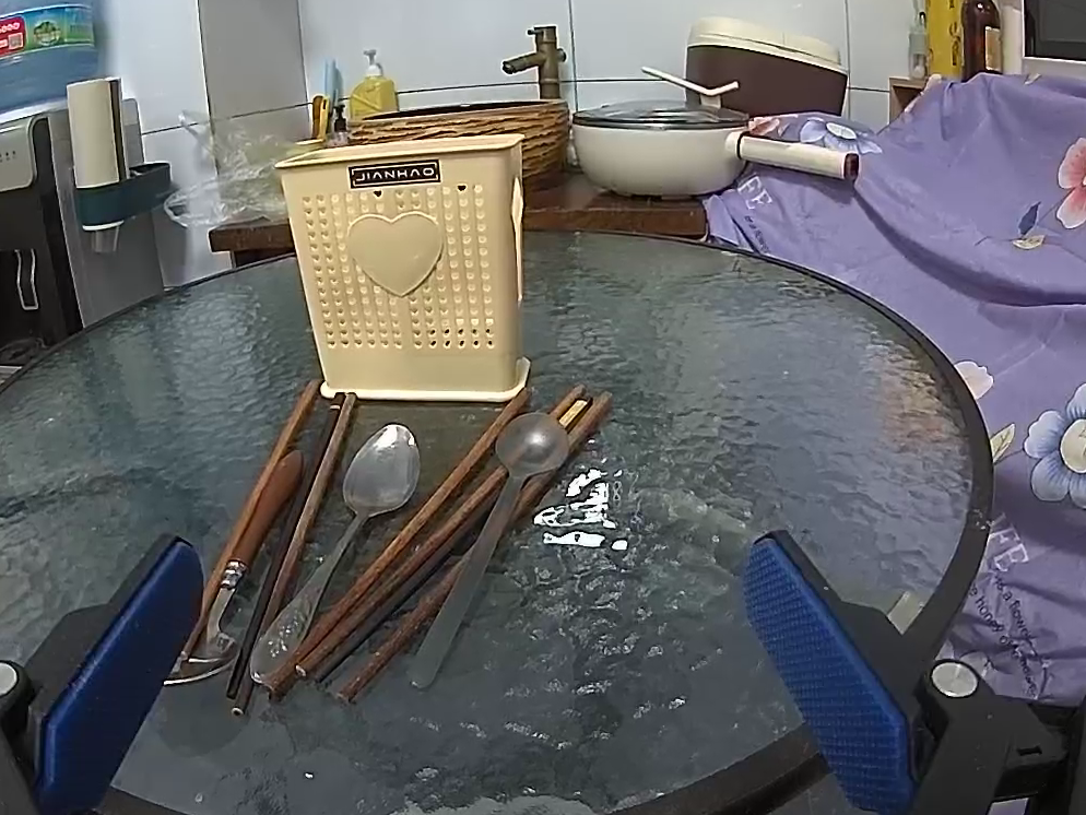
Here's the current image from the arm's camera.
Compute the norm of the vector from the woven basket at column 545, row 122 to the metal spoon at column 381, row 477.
32.7 in
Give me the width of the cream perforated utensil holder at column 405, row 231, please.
5.3 in
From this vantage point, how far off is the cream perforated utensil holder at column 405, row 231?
15.0 in
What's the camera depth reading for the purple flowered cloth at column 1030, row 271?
22.2 in
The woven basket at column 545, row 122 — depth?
40.2 in
